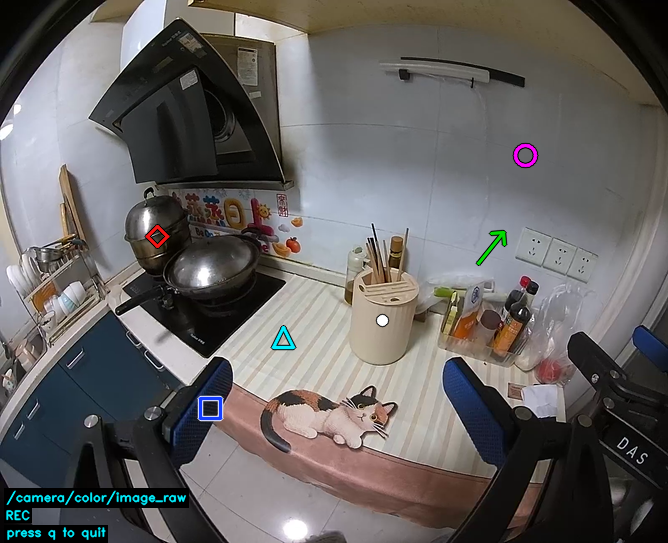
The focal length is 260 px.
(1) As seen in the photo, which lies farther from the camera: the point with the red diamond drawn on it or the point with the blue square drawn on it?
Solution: The point with the red diamond drawn on it
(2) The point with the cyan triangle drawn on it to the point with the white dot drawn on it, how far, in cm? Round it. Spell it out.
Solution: Twenty-nine centimetres
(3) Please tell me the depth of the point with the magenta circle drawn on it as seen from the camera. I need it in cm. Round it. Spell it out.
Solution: Forty-one centimetres
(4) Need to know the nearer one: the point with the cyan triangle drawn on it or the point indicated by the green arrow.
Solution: The point indicated by the green arrow
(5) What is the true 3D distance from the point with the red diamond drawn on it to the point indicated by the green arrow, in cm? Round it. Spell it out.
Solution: One hundred eleven centimetres
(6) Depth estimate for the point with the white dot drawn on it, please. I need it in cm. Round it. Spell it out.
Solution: Fifty-three centimetres
